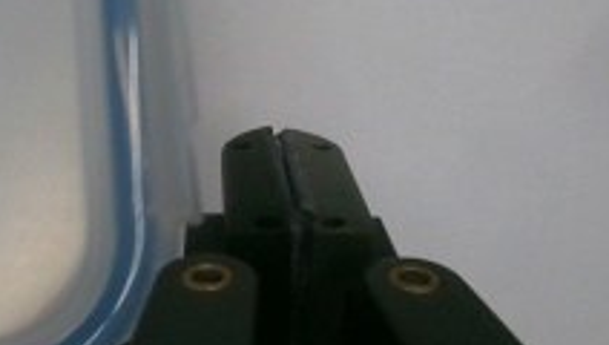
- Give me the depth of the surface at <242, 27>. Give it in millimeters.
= 161
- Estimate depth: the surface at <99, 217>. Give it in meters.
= 0.135
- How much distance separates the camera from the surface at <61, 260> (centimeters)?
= 12.9
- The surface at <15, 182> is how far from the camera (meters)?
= 0.134
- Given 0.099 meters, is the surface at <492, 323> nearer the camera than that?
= Yes.
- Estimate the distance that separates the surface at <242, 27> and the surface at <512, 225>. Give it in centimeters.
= 8.2
